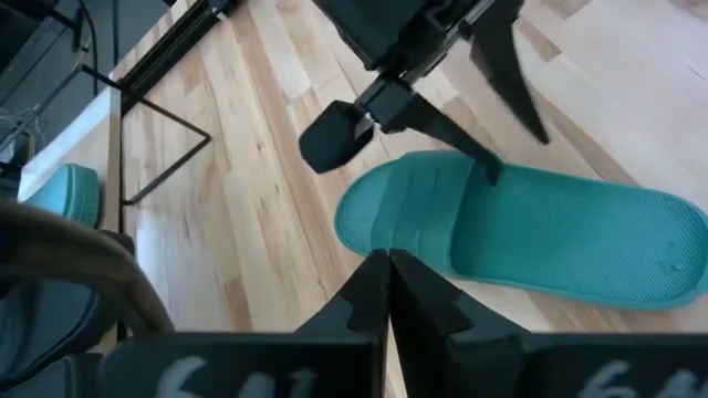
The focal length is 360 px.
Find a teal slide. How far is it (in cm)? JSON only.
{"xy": [599, 242], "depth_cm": 23.8}
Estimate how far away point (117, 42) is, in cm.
292.7
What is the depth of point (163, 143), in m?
0.608
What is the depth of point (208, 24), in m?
0.643
